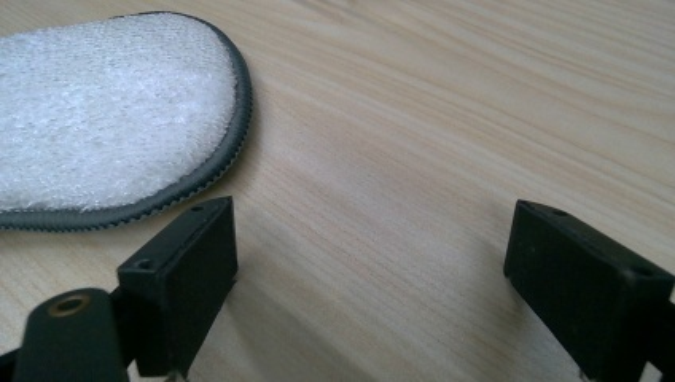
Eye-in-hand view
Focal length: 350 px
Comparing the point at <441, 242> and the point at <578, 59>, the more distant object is the point at <578, 59>.
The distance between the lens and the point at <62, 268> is 0.102 meters.
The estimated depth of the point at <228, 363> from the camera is 0.091 meters.
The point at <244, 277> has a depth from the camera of 0.101 meters.
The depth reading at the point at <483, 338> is 0.093 meters.
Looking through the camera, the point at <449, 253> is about 0.105 meters away.
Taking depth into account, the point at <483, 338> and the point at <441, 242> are 0.028 meters apart.
